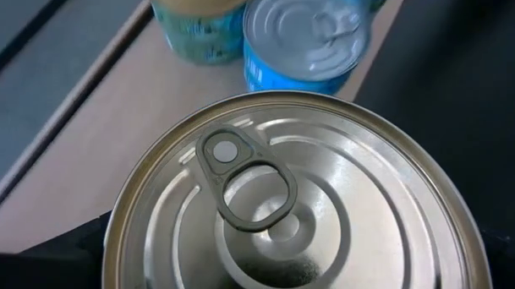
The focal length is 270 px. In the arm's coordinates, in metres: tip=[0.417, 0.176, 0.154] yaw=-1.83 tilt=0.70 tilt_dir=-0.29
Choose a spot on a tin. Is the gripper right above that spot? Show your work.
Tin: pixel (205, 38)
Where the gripper would land: (262, 219)
Gap right in the image ≈ -0.043 m
Gap up in the image ≈ 0.125 m
Image right, in the arm's axes = (cos(yaw), sin(yaw)) = (cos(-1.83), sin(-1.83)) = (-0.256, -0.967)
Image up, in the arm's axes = (-sin(yaw), cos(yaw)) = (0.967, -0.256)
Move = gap right × image right + gap up × image up = -0.043 × (-0.256, -0.967) + 0.125 × (0.967, -0.256) = (0.132, 0.010) m
Goal = tip + move = (0.417, 0.176) + (0.132, 0.010) = (0.549, 0.186) m
Distance to move = √(0.132² + 0.010²) = 0.132 m
Lined up (within 0.02 m)? 0.132 ≥ 0.02, so no
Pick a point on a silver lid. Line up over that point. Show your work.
Silver lid: pixel (306, 33)
Where the gripper would land: (262, 219)
Gap right in the image ≈ 0.027 m
Gap up in the image ≈ 0.113 m
Image right, in the arm's axes = (cos(yaw), sin(yaw)) = (cos(-1.83), sin(-1.83)) = (-0.256, -0.967)
Image up, in the arm's axes = (-sin(yaw), cos(yaw)) = (0.967, -0.256)
Move = gap right × image right + gap up × image up = 0.027 × (-0.256, -0.967) + 0.113 × (0.967, -0.256) = (0.102, -0.055) m
Goal = tip + move = (0.417, 0.176) + (0.102, -0.055) = (0.519, 0.121) m
Distance to move = √(0.102² + (-0.055)²) = 0.116 m
Lined up to begin with (within 0.02 m)? 0.116 ≥ 0.02, so no
